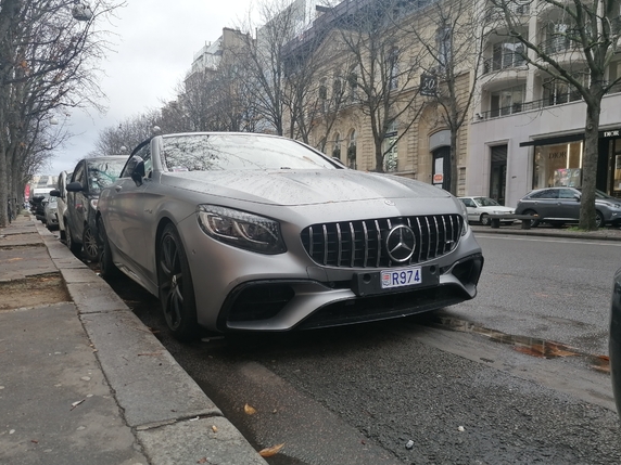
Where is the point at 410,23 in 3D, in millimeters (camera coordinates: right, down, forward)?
(5028, -10500, 26075)

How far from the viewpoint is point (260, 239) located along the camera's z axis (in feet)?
9.95

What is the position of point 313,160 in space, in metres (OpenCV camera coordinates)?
(0.02, -0.67, 4.82)

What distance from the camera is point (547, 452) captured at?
6.73 feet

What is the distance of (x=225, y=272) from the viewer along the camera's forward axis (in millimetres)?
2970

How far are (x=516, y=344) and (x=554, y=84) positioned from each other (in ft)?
90.4

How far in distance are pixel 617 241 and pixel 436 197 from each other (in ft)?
38.4

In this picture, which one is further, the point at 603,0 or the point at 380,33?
the point at 380,33

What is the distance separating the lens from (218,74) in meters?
34.4

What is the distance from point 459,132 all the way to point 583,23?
17210mm

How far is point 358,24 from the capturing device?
24828mm

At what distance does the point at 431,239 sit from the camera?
11.1 ft

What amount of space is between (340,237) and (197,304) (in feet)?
3.26

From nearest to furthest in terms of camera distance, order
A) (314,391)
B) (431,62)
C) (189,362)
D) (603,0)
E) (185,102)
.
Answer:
(314,391) < (189,362) < (603,0) < (431,62) < (185,102)

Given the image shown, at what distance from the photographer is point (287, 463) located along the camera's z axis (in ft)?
6.63

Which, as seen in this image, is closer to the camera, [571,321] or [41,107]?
[571,321]

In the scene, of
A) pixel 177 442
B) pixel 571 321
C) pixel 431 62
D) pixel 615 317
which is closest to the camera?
pixel 615 317

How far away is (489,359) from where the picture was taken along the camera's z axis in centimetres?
315

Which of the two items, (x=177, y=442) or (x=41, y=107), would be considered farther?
(x=41, y=107)

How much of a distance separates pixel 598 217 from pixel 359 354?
1796cm

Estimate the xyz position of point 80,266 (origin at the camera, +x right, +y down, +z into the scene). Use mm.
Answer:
(-2883, 423, 6490)

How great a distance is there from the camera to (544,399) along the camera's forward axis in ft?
8.35

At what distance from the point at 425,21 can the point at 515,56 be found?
5.27m
